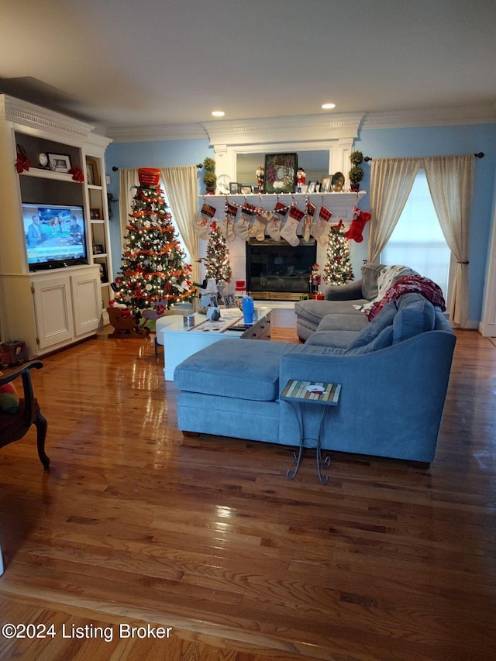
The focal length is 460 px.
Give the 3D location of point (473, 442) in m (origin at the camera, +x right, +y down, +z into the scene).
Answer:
(1.50, 0.74, 3.03)

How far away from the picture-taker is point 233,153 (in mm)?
6473

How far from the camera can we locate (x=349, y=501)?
238 centimetres

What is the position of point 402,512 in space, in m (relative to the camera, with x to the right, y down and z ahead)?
(0.77, 0.91, 2.28)

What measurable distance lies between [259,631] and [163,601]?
1.26 ft

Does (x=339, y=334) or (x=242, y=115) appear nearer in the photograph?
(x=339, y=334)

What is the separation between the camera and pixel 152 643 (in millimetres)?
1573

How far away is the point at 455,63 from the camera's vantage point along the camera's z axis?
13.2 ft

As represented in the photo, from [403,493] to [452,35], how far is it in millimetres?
3322

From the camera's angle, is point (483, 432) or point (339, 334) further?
point (339, 334)

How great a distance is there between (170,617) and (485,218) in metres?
5.94

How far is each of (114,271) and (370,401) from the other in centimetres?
557

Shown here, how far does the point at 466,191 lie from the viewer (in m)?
5.79

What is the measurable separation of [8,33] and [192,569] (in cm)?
380

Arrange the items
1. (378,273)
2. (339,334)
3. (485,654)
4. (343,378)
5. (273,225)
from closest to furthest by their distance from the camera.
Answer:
(485,654) < (343,378) < (339,334) < (378,273) < (273,225)

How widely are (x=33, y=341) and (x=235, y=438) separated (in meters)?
2.89

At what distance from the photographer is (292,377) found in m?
2.71

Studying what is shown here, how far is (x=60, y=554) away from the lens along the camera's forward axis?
1993 mm

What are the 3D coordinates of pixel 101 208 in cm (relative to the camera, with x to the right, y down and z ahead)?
(-201, -168, 627)

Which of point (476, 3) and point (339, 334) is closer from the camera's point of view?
point (476, 3)

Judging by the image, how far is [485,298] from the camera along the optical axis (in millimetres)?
5875

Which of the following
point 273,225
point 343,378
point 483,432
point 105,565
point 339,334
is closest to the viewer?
point 105,565

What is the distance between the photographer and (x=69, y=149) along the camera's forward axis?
5613 mm
